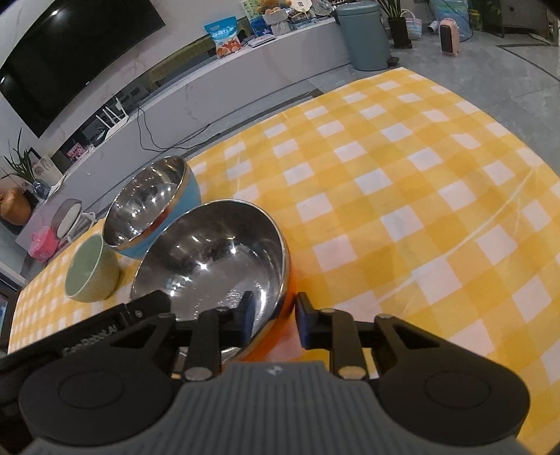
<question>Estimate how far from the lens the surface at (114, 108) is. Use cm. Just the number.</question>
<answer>132.7</answer>
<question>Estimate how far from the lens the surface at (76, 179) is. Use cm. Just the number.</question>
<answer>138.9</answer>
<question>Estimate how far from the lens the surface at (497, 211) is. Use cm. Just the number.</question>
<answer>16.8</answer>
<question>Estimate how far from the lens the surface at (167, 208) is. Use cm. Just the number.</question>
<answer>22.1</answer>
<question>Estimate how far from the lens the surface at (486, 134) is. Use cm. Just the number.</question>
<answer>21.2</answer>
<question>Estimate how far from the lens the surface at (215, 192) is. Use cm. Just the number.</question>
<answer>32.3</answer>
